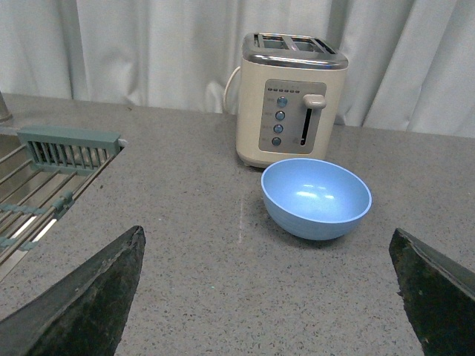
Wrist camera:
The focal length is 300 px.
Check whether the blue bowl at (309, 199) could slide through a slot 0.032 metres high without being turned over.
No
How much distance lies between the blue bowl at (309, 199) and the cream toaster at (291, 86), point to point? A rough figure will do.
It's about 0.16 metres.
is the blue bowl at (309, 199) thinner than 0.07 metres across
No
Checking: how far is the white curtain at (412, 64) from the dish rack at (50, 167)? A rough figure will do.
~0.77 metres
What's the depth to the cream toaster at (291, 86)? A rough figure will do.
Approximately 0.40 metres.
